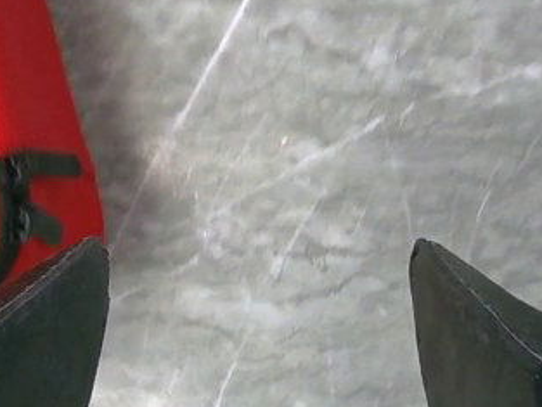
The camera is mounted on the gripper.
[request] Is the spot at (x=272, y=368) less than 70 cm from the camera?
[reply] Yes.
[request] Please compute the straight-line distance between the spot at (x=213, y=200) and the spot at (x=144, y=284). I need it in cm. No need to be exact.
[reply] 5 cm.
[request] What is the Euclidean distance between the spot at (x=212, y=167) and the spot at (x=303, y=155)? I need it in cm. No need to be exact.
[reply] 4 cm.
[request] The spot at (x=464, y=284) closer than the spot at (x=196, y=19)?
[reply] Yes.
